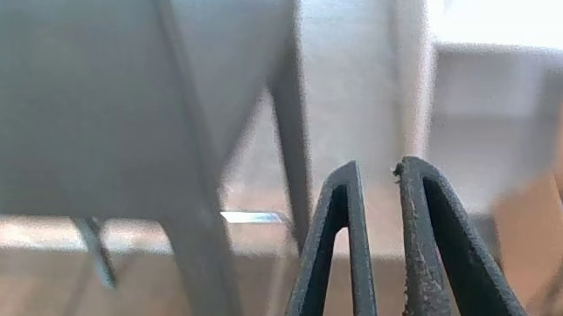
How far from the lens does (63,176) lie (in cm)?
43.5

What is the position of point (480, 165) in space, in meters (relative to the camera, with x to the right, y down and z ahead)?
(0.416, 0.015, 1.137)

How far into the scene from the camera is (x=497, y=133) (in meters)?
1.208

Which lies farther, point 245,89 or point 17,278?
point 17,278

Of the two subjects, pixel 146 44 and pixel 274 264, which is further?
pixel 274 264

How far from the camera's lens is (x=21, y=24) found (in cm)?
36.4

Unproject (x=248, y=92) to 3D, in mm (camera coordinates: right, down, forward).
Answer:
(-29, -62, 554)

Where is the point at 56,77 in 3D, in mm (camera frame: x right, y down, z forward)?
(-143, -51, 383)

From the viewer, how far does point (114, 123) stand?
0.400m

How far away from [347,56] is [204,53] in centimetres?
128.4

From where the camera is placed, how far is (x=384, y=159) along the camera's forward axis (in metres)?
1.389

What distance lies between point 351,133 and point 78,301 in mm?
776

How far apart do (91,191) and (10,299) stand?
0.818 metres

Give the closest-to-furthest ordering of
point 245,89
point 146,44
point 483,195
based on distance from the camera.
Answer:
point 146,44, point 245,89, point 483,195

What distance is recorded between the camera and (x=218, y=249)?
1.546ft

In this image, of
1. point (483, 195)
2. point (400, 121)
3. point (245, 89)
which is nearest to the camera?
point (245, 89)

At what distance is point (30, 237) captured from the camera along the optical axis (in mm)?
1255

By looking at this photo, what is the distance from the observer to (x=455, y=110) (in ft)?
4.284

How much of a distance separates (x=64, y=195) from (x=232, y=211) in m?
0.843

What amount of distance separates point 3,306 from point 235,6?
2.538 feet

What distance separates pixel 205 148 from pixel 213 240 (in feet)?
0.272

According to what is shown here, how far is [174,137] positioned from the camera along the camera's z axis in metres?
0.402

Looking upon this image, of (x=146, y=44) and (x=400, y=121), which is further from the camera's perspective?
(x=400, y=121)
